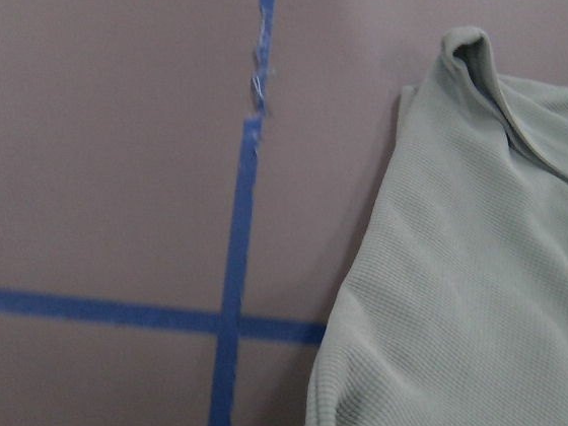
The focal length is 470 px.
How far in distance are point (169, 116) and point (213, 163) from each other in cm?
3.9

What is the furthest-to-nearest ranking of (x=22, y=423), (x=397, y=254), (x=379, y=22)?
(x=379, y=22), (x=397, y=254), (x=22, y=423)

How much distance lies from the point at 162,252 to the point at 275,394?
83mm

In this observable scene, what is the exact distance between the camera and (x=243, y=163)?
255mm

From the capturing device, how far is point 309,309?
0.722 feet

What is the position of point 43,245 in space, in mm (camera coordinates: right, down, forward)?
(-111, 15, 219)

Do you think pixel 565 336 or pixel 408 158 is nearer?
pixel 565 336

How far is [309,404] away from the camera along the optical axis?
0.164 m

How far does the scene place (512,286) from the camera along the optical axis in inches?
9.38

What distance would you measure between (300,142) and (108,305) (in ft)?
0.435

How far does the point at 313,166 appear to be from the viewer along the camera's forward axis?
260 millimetres

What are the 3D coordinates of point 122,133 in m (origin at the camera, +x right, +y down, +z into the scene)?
(-0.086, -0.042, 0.254)

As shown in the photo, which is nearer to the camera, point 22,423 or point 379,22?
point 22,423

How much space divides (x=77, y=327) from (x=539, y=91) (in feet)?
1.015

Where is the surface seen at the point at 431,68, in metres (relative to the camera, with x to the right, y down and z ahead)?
(0.096, -0.094, 0.309)

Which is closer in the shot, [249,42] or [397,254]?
[397,254]

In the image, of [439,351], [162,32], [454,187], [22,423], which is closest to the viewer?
[22,423]

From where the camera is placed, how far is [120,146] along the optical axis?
0.250 metres

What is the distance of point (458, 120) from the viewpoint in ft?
0.952

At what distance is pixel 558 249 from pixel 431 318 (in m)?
0.092

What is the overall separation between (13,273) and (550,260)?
10.44 inches

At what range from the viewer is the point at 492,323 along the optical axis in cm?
22.5

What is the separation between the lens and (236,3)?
0.313 metres
